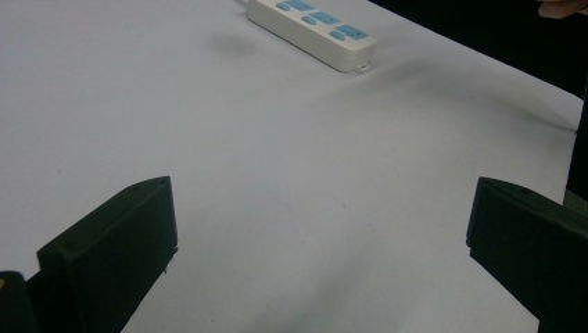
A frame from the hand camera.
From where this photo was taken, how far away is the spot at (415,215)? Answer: 0.213 meters
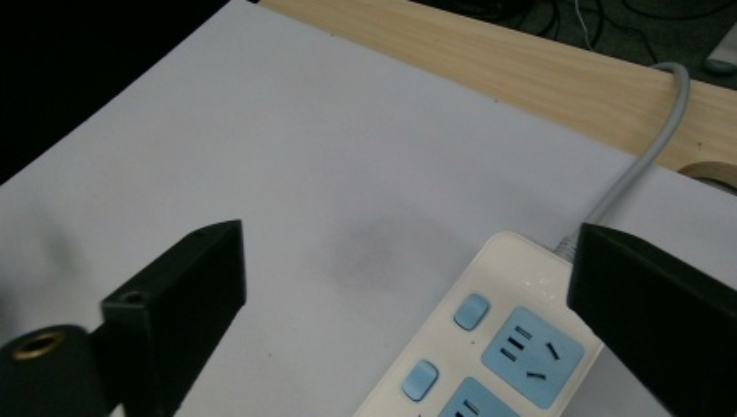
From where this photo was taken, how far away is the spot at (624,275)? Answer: 0.081 meters
